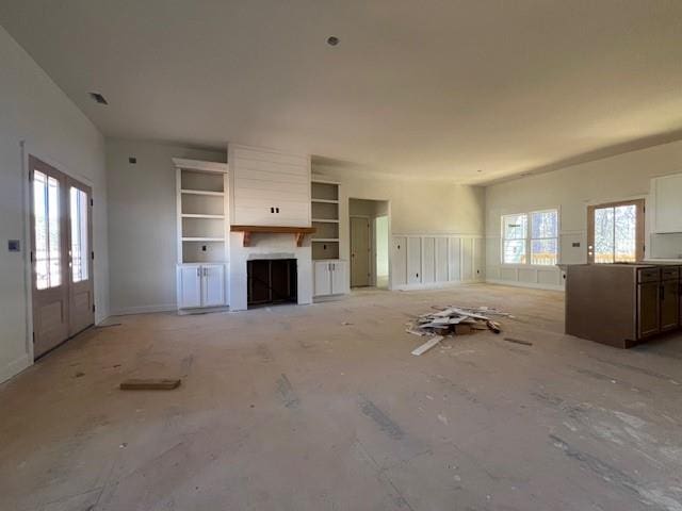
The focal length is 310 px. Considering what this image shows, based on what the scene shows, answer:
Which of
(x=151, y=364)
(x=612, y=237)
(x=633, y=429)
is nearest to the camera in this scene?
(x=633, y=429)

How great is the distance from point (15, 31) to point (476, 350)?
5.32 metres

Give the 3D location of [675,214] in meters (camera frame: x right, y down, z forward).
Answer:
(5.65, -0.69, 5.27)

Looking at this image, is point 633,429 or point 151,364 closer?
point 633,429

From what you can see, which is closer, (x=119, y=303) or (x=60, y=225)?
(x=60, y=225)

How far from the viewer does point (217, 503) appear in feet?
4.45

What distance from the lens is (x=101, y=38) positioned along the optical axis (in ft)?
9.31

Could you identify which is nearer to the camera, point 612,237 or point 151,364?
point 151,364

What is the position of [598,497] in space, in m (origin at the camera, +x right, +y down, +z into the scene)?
(1.13, 1.07, 1.37)

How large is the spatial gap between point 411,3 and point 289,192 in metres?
4.13

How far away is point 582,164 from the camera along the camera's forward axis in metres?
7.25

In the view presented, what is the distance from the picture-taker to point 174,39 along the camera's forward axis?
2.85 m

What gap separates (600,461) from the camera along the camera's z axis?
162cm

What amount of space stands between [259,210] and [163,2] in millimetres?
3649

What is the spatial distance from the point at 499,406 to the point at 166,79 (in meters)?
4.53

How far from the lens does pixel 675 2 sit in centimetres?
243

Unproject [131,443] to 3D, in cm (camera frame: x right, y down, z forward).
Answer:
(-121, 109, 180)

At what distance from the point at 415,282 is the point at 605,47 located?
629 centimetres

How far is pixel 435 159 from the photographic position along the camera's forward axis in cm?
678

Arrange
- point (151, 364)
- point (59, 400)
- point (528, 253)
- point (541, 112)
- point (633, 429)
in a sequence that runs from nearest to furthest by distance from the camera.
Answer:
point (633, 429)
point (59, 400)
point (151, 364)
point (541, 112)
point (528, 253)

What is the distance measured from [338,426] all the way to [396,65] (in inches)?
133

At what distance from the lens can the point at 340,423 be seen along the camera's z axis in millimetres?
1996

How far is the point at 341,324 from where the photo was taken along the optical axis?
4.64 m
